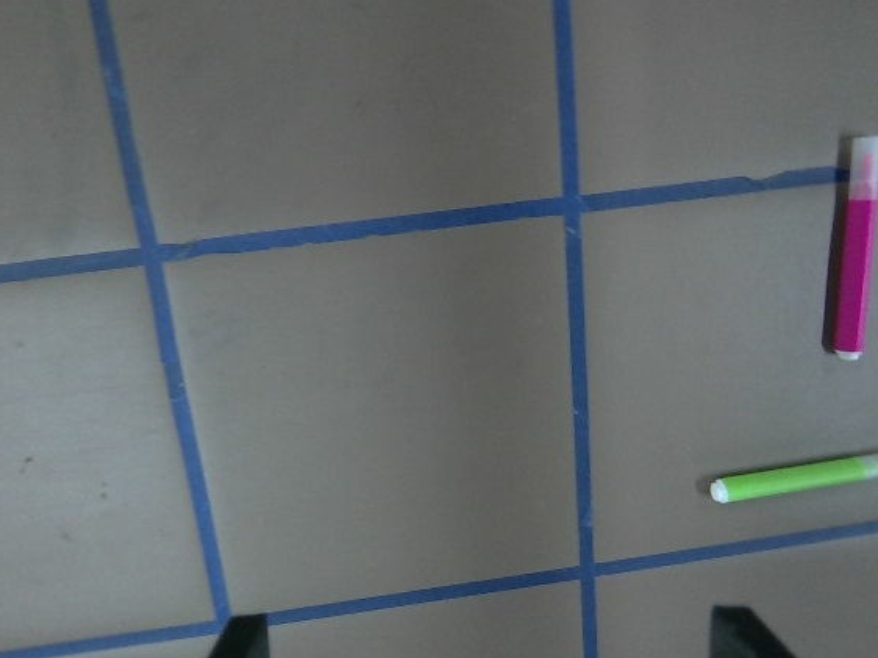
After going 60cm forward, am I still short of the pink pen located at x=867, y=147? Write 1 for yes and 0 for no.
Answer:
0
Side of the pink pen with respect to the end effector: left or right?
Answer:
right
To point my fingers straight at the pink pen, up or down in my image?
Answer:
up
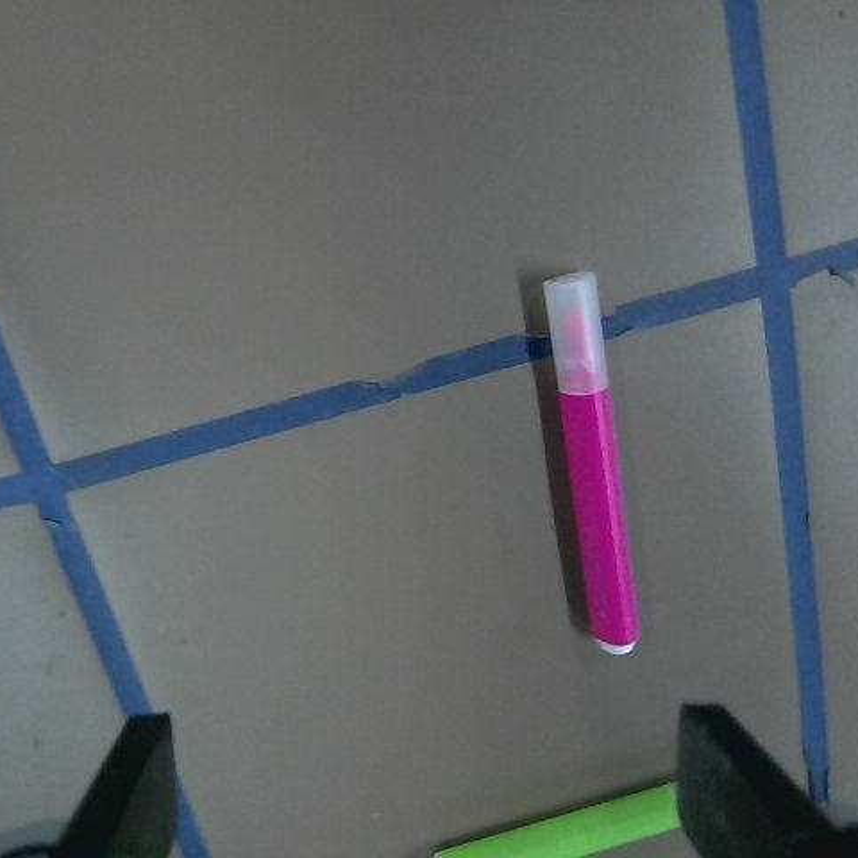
After going 6cm forward, am I still short of the pink pen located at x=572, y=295? Write 1 for yes and 0 for no.
Answer:
1
Side of the pink pen with respect to the end effector: left or right?
Answer:
right
To point my fingers straight at the pink pen, up or down in my image?
Answer:
up
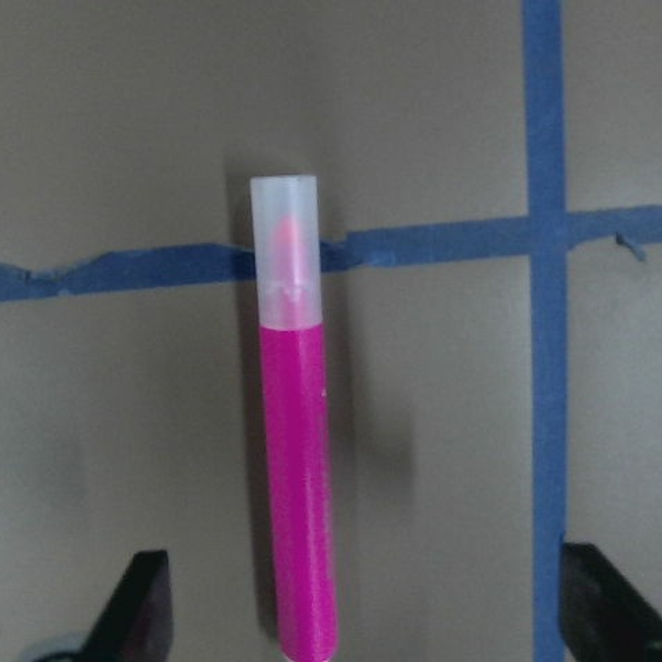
Side of the pink pen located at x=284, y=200 with respect to the end effector: left or right?
Answer:
left
To point my fingers straight at the pink pen, up or down in my image?
Answer:
up
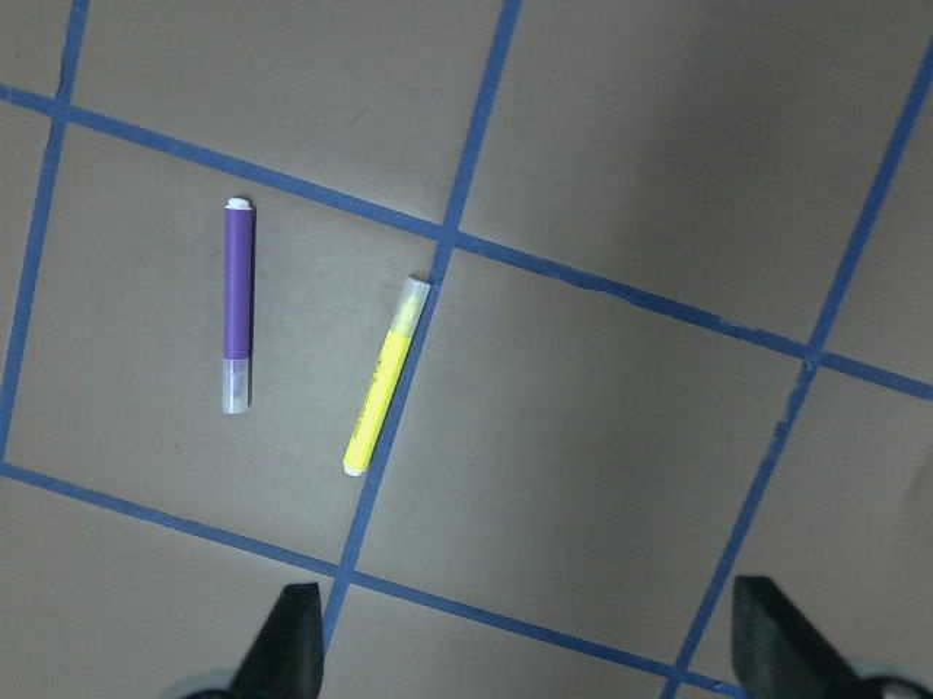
Side of the purple pen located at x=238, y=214 with respect to the end effector: left or right?
Answer:
left
To point my fingers straight at the purple pen, up or down in my image?
Answer:
up
